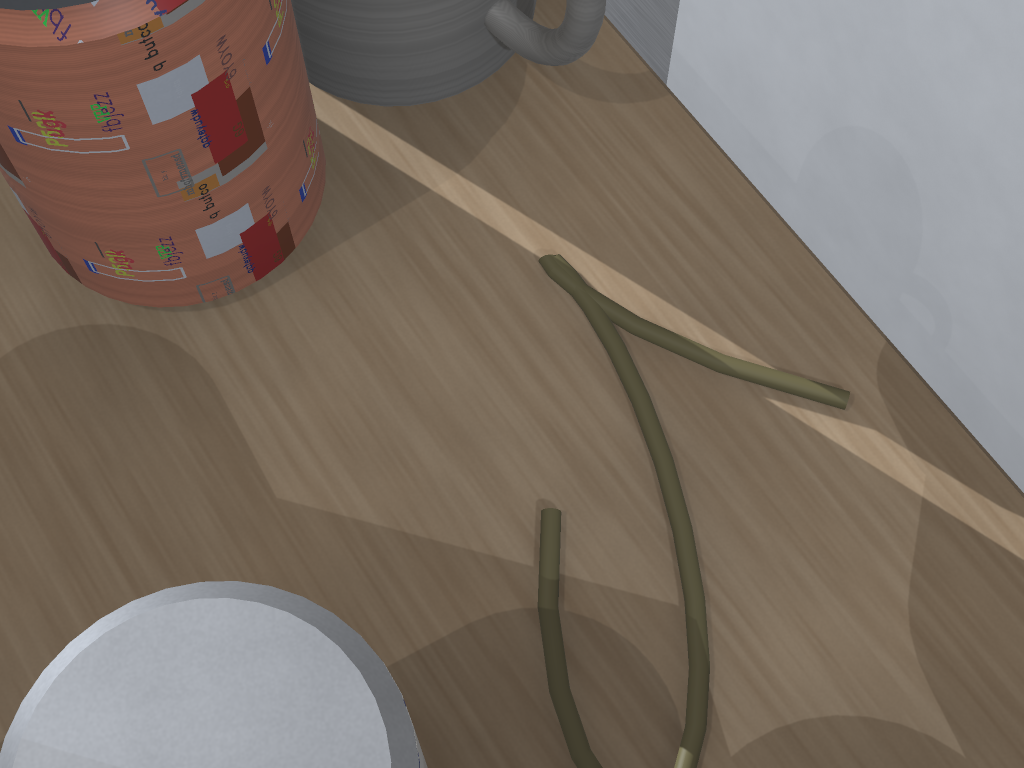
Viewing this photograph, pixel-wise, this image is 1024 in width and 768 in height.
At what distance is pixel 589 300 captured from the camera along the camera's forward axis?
37.9 cm

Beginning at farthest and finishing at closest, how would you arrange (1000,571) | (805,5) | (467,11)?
(805,5), (467,11), (1000,571)

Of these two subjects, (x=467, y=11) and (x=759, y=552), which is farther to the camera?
(x=467, y=11)

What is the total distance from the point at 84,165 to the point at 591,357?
139mm

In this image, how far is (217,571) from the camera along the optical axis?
35.4 centimetres

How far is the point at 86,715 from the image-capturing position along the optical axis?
0.217 meters

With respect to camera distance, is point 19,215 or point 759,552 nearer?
point 759,552

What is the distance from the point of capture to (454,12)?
38.1 centimetres

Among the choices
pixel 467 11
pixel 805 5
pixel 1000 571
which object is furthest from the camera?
pixel 805 5

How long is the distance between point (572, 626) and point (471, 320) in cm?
8.9

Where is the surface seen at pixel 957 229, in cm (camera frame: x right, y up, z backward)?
(27.6, 9.6, -87.1)

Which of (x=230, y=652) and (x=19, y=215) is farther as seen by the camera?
(x=19, y=215)

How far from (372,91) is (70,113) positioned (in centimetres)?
12.4

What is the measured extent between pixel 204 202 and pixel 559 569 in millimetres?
125

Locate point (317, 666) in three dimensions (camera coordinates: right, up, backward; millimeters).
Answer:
(-30, -44, -221)

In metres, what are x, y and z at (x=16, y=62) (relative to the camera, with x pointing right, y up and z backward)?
(-0.100, 0.065, -0.283)

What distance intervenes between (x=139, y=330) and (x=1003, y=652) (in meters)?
0.238

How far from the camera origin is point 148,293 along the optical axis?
37.1 cm

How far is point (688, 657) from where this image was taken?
1.119ft

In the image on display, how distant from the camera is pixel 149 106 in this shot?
301 millimetres

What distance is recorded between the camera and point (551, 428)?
369 mm

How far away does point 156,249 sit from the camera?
1.150 feet

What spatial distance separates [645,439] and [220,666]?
0.168 meters
